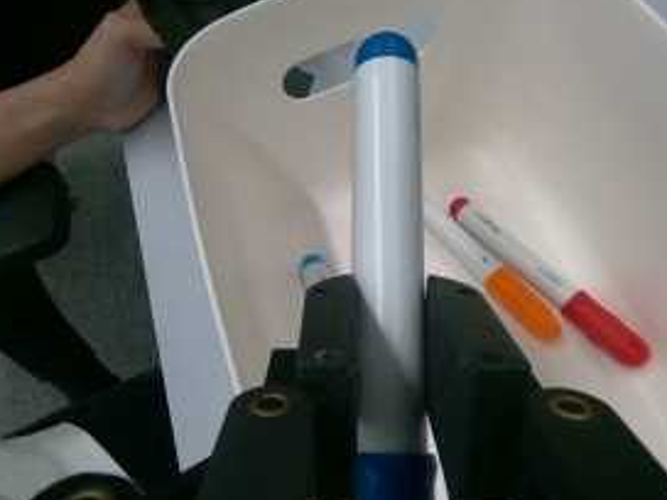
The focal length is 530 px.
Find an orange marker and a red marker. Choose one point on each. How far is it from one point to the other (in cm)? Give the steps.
Orange marker: at (511, 292), depth ≈ 29.0 cm
Red marker: at (597, 322), depth ≈ 27.6 cm
Difference in the image plane ≈ 4.3 cm
Depth difference = 29.0 − 27.6 = 1.4 cm
Distance = √(difference in the image plane² + depth difference²) = √(4.3² + 1.4²) = 4.5 cm
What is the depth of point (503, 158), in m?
0.338
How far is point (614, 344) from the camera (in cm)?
27.0
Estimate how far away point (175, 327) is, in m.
0.345
